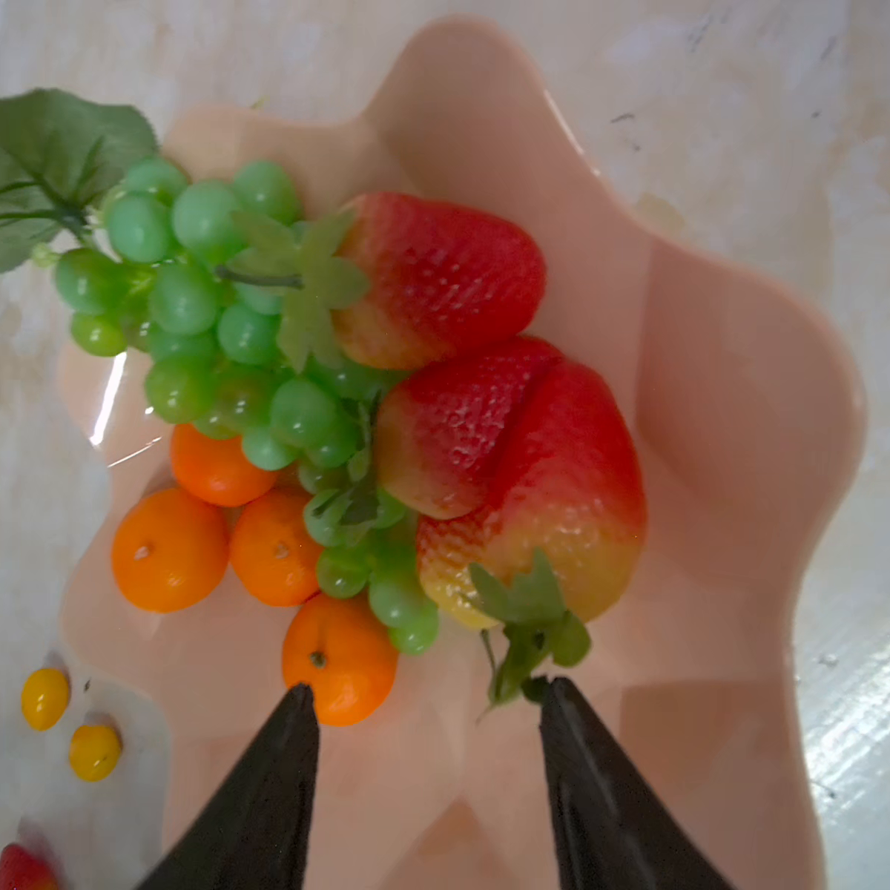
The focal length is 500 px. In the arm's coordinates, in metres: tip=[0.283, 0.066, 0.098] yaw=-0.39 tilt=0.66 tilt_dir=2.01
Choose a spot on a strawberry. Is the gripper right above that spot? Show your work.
Strawberry: pixel (538, 509)
Spot straight below the gripper: (566, 577)
Error right in the picture ≈ 0.010 m, after correcting for the viewing angle (in raw pixels, the point is left of the landing spot)
Error up in the picture ≈ 0.033 m
Picture right, in the arm's axes = (cos(yaw), sin(yaw)) = (cos(-0.39), sin(-0.39)) = (0.925, -0.380)
Picture up, in the arm's axes = (-sin(yaw), cos(yaw)) = (0.380, 0.925)
Move = error right * picture right + error up * picture up = 0.010 * (0.925, -0.380) + 0.033 * (0.380, 0.925) = (0.022, 0.027) m
Goal = tip + move = (0.283, 0.066) + (0.022, 0.027) = (0.305, 0.093) m
Distance to move = sqrt(0.022^2 + 0.027^2) = 0.035 m
Lined up (within 0.02 m)? 0.035 >= 0.02, so no
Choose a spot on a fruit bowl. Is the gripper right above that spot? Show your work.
Fruit bowl: pixel (762, 431)
Spot straight below the gripper: (566, 577)
Error right in the picture ≈ 0.053 m
Error up in the picture ≈ 0.051 m
Picture right, in the arm's axes = (cos(yaw), sin(yaw)) = (cos(-0.39), sin(-0.39)) = (0.925, -0.380)
Picture up, in the arm's axes = (-sin(yaw), cos(yaw)) = (0.380, 0.925)
Move = error right * picture right + error up * picture up = 0.053 * (0.925, -0.380) + 0.051 * (0.380, 0.925) = (0.068, 0.027) m
Goal = tip + move = (0.283, 0.066) + (0.068, 0.027) = (0.351, 0.093) m
Distance to move = sqrt(0.068^2 + 0.027^2) = 0.073 m
Lined up (within 0.02 m)? 0.073 >= 0.02, so no
